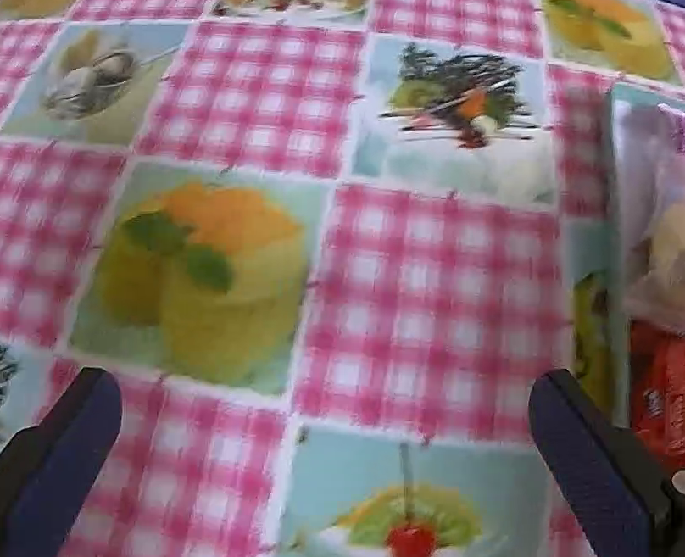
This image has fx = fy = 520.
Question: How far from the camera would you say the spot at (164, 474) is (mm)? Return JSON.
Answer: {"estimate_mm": 211}

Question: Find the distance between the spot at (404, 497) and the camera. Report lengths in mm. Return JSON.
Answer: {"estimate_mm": 209}

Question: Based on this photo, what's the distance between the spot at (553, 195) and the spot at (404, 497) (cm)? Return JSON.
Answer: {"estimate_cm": 17.8}

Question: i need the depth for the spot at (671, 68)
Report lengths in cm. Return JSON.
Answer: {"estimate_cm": 32.0}

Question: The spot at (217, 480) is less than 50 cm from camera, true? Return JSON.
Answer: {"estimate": true}

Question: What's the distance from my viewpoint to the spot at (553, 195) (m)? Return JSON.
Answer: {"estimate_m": 0.272}

